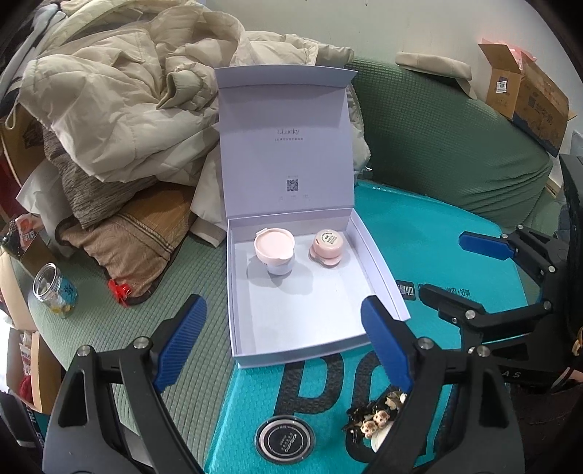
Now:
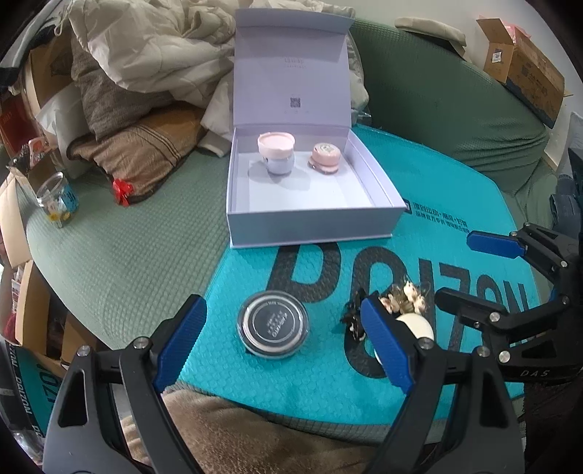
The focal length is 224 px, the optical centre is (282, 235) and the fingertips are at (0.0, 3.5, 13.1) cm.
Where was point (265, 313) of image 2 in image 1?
[277, 435]
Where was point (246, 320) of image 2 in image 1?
[262, 441]
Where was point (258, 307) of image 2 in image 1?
[271, 430]
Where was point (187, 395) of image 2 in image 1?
out of view
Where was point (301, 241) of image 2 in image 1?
[306, 358]
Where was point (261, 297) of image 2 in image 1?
[273, 422]
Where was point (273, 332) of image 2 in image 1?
[285, 449]
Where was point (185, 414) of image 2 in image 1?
out of view
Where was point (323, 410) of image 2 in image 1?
out of view
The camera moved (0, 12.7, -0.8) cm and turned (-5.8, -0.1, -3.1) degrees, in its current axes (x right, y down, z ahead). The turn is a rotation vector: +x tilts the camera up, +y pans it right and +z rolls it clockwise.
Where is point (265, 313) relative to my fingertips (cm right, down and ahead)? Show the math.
In image 1: (277, 435)
Lens distortion: too large to triangulate
Depth by eye: about 18.9 cm
Right of the camera: about -1.5 cm
Down from the camera: about 6.9 cm
From the fingertips = (right, down, depth) - fingertips = (-1.5, 6.9, 18.9) - (0.0, 3.5, 13.1) = (-1.5, 3.4, 5.8) cm
Would closing now pinch that exact spot? no
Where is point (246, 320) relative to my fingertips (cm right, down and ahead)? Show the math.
In image 1: (262, 441)
Lens distortion: too large to triangulate
Depth by eye: about 18.8 cm
Right of the camera: about -3.2 cm
Down from the camera: about 7.6 cm
From the fingertips = (right, down, depth) - fingertips = (-3.2, 7.6, 18.8) - (0.0, 3.5, 13.1) = (-3.2, 4.1, 5.7) cm
Would closing now pinch that exact spot? no
